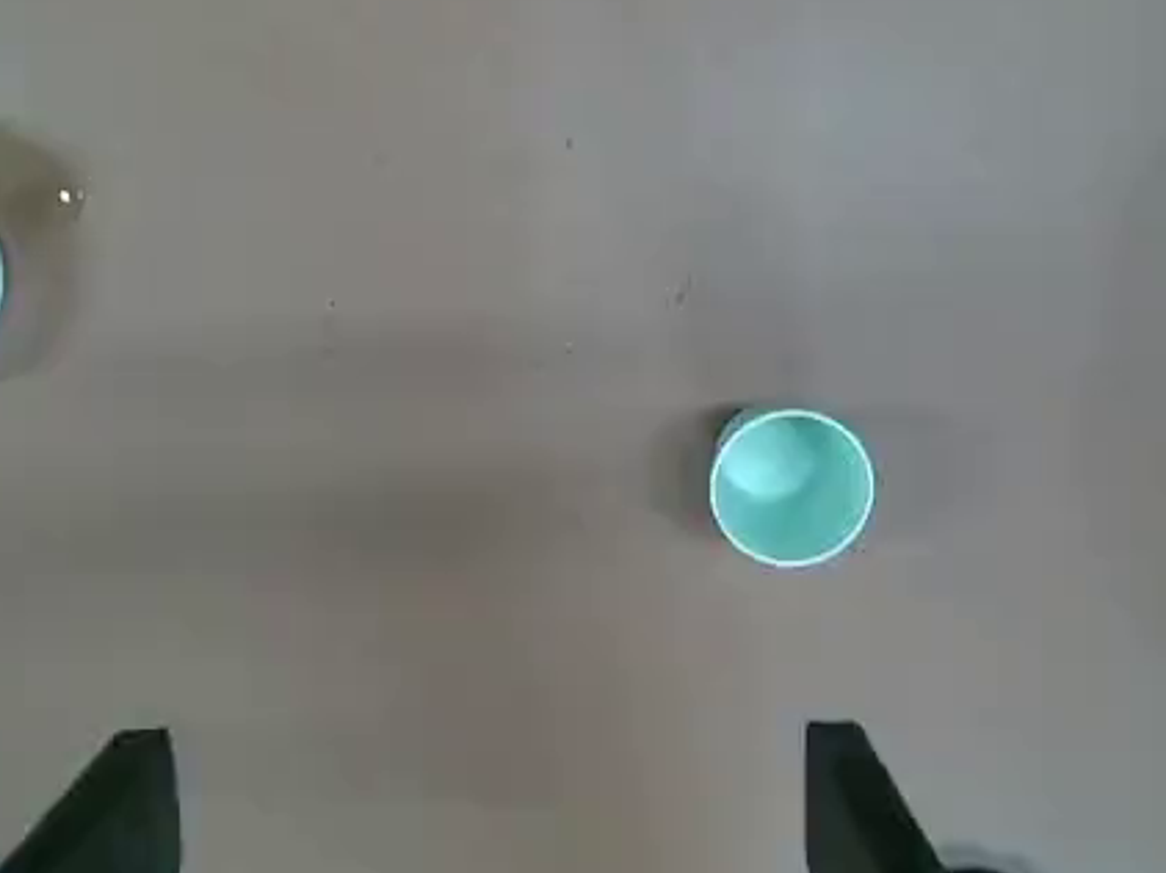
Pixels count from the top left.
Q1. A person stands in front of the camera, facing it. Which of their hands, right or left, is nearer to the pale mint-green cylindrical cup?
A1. left

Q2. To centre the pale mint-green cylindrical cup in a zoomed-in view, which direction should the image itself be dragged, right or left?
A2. left

